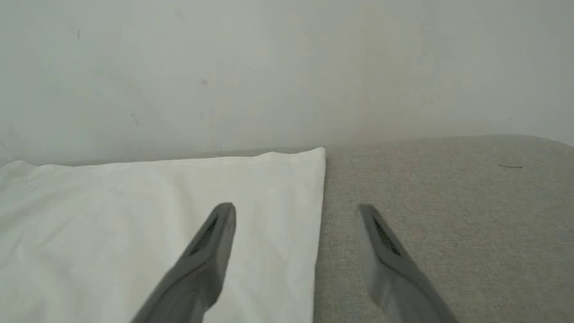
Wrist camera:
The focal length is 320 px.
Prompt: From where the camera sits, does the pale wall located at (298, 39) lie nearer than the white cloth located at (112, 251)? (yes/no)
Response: no

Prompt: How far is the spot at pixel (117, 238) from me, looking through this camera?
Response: 240 millimetres

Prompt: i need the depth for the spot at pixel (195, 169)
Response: 330 millimetres

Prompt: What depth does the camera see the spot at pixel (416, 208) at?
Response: 244 millimetres

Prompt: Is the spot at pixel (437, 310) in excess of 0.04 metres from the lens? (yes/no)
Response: yes

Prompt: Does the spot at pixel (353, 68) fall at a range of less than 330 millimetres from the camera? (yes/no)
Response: no

